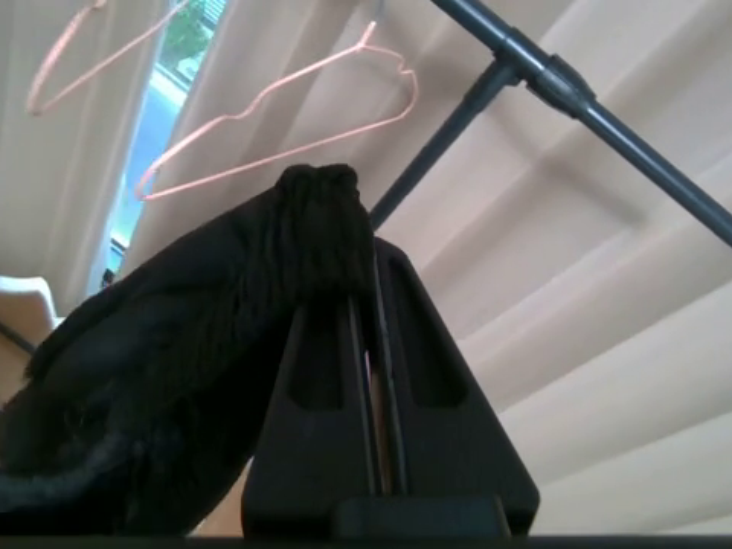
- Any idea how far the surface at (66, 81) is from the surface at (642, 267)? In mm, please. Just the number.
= 962
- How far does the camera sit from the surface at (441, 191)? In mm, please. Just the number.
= 716
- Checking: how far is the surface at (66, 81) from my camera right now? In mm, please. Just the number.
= 823
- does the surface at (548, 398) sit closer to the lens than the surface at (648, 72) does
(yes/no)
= No.
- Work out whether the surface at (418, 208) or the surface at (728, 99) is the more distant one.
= surface at (418, 208)
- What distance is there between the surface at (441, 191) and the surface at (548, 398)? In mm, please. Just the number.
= 408
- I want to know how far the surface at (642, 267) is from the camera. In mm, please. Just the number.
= 691
